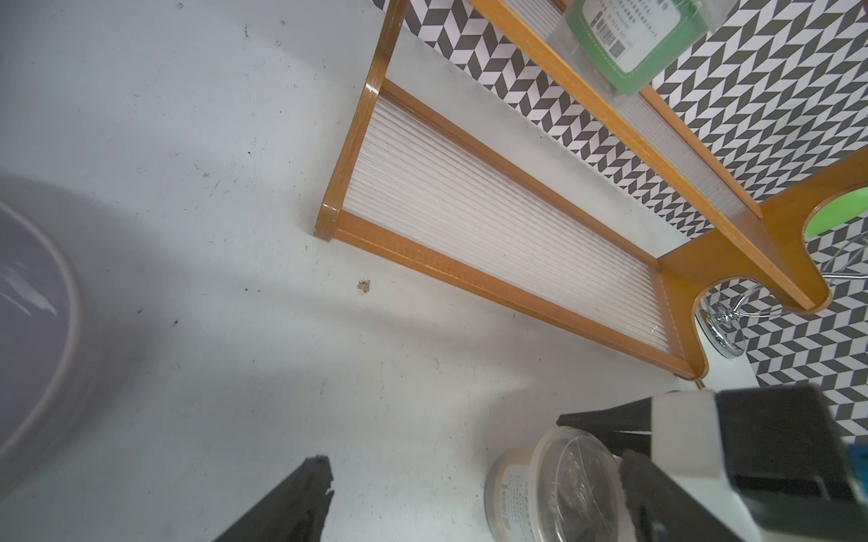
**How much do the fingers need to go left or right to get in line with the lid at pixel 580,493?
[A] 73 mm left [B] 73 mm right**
[B] 73 mm right

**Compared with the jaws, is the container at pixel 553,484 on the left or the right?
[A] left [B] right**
[B] right

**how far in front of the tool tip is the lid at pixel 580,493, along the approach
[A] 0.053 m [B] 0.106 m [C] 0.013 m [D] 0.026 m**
[A] 0.053 m

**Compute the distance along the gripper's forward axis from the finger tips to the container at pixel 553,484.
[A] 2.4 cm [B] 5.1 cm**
[B] 5.1 cm

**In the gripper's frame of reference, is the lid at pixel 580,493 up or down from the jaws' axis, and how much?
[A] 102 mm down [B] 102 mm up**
[A] 102 mm down

